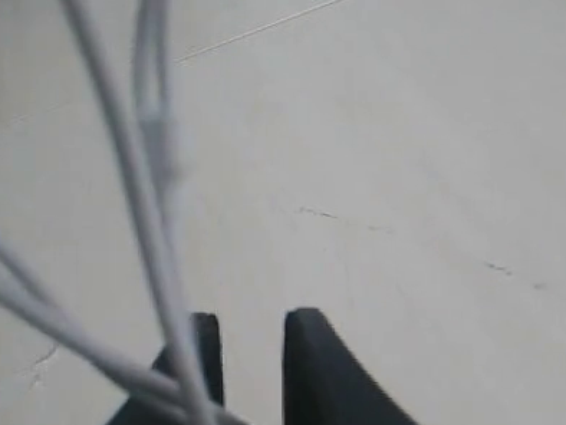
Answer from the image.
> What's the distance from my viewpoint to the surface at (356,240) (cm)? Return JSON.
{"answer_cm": 47}
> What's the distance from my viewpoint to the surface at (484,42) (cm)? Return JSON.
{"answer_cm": 60}
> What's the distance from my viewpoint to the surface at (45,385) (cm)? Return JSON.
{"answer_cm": 44}
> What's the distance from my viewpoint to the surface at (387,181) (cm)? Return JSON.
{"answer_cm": 51}
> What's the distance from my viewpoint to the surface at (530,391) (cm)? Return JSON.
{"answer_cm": 38}
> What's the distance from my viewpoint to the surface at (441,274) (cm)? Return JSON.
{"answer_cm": 44}
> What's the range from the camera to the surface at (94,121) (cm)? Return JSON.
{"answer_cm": 64}
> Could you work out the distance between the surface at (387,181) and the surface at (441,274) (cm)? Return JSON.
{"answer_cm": 9}
